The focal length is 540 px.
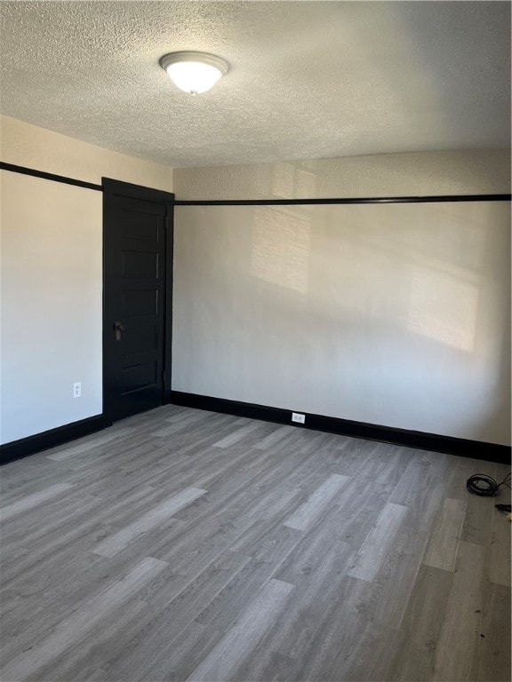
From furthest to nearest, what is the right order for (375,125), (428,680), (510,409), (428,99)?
1. (510,409)
2. (375,125)
3. (428,99)
4. (428,680)

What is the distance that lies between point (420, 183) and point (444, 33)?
2289 mm

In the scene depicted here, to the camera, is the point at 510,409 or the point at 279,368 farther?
the point at 279,368

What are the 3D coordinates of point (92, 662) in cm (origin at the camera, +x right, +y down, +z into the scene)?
(-63, 124, 207)

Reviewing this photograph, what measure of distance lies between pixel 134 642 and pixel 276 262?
3.59 meters

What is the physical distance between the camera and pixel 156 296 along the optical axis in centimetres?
551

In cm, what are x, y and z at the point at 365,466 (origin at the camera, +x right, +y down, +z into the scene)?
(86, 99, 422)

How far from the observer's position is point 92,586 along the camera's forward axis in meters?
2.56

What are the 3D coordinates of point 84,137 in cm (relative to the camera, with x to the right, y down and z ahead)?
(-136, -162, 424)

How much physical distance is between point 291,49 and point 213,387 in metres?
3.70

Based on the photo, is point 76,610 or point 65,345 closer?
point 76,610

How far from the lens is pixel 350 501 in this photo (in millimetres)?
3584

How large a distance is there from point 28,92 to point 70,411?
98.9 inches

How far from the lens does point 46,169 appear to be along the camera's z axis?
410cm

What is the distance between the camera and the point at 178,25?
7.30ft

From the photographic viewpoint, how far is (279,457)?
4355 mm

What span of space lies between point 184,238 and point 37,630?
4028mm

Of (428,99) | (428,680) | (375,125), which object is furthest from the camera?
(375,125)

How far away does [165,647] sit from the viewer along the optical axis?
2168 millimetres

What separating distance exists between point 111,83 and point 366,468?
10.4 ft

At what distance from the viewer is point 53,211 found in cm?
420

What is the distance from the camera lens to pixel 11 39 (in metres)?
2.41

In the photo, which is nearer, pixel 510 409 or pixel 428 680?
pixel 428 680
